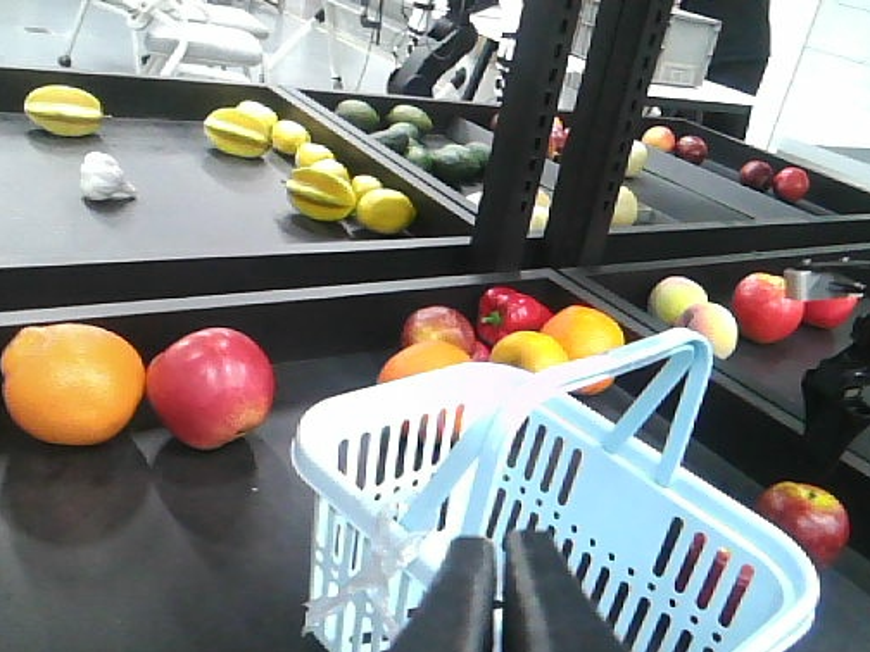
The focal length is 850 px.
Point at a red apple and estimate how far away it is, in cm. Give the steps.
Pixel: (213, 380)
Endpoints: (159, 418), (264, 355)
Apparent size = sqrt((264 - 159)**2 + (418 - 355)**2) = 122 px
Physical size ~ 9.3 cm
Depth = focal length * physical size / apparent size = 850 * 9.3 / 122 = 64.8 cm
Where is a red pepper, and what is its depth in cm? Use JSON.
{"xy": [508, 311], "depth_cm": 94.2}
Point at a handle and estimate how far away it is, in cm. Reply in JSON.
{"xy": [687, 352], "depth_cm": 48.0}
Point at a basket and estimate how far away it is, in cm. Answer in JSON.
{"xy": [687, 578], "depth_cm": 54.9}
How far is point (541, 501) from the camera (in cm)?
61.9
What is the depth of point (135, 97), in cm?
141.9
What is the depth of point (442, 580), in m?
0.10
